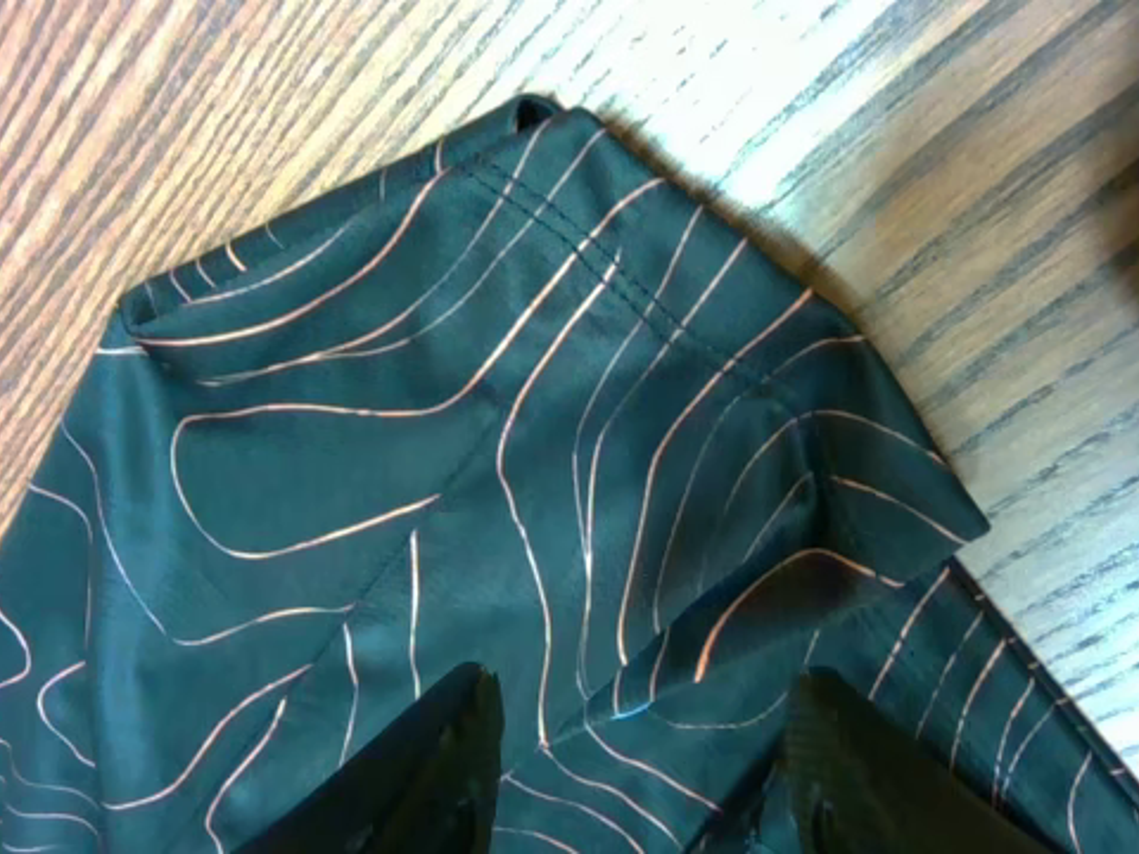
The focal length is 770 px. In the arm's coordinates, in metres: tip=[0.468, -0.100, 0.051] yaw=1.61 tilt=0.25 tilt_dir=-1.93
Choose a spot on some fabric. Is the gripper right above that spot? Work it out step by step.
Fabric: pixel (482, 428)
Going straight down, the gripper lands at: (706, 525)
Offset right in the image ≈ -0.045 m
Offset up in the image ≈ 0.014 m
Image right, in the arm's axes = (cos(yaw), sin(yaw)) = (cos(1.61), sin(1.61)) = (-0.039, 0.999)
Image up, in the arm's axes = (-sin(yaw), cos(yaw)) = (-0.999, -0.039)
Move = offset right * image right + offset up * image up = -0.045 * (-0.039, 0.999) + 0.014 * (-0.999, -0.039) = (-0.012, -0.046) m
Goal = tip + move = (0.468, -0.100) + (-0.012, -0.046) = (0.456, -0.146) m
Distance to move = sqrt((-0.012)^2 + (-0.046)^2) = 0.048 m
Lined up (within 0.02 m)? 0.048 >= 0.02, so no
